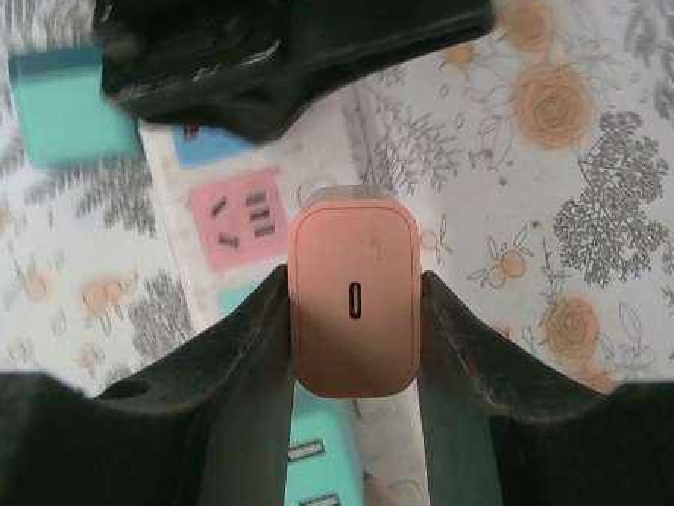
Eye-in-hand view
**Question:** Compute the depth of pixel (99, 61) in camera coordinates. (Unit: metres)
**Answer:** 0.229

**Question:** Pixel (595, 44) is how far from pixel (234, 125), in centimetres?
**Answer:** 18.8

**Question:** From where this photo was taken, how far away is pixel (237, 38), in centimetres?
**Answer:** 14.0

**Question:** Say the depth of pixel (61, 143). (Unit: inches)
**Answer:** 9.0

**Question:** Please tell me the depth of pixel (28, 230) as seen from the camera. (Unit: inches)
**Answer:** 10.0

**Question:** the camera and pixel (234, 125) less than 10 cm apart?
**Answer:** no

